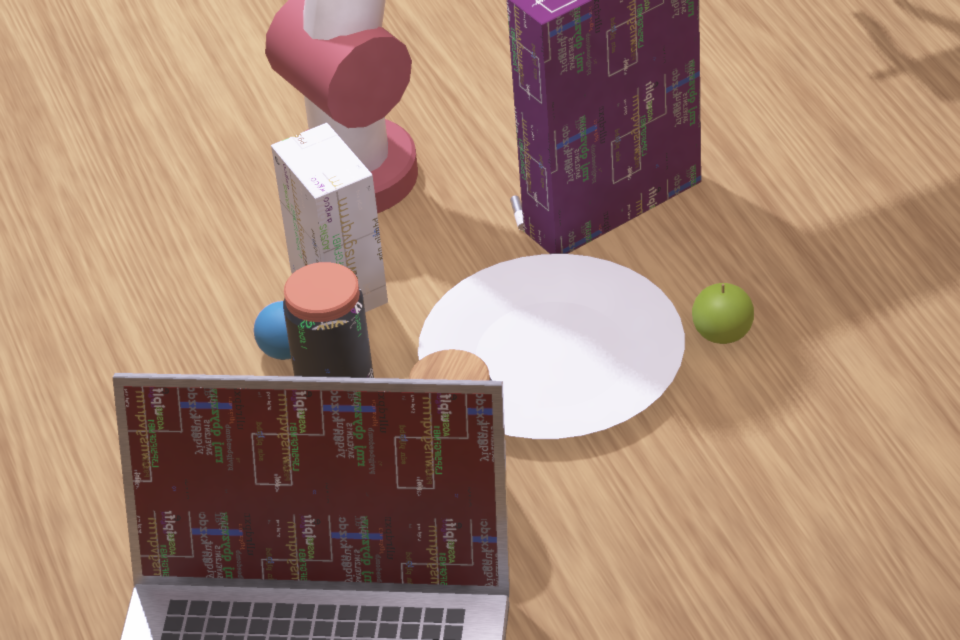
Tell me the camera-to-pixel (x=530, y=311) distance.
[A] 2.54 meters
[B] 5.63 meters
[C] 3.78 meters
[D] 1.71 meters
[A]

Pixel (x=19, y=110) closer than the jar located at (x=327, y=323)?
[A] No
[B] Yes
[A]

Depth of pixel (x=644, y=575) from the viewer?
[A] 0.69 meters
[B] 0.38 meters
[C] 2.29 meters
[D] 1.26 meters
[C]

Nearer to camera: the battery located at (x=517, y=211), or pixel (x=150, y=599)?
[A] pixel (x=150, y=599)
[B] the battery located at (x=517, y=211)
[A]

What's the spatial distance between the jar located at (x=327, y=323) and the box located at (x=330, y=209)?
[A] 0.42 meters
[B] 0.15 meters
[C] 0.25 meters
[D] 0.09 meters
[B]

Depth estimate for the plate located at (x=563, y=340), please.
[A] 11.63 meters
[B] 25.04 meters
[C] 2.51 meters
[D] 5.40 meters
[C]

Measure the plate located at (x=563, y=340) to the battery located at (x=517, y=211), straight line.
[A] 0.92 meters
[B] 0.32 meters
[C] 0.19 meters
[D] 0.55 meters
[C]

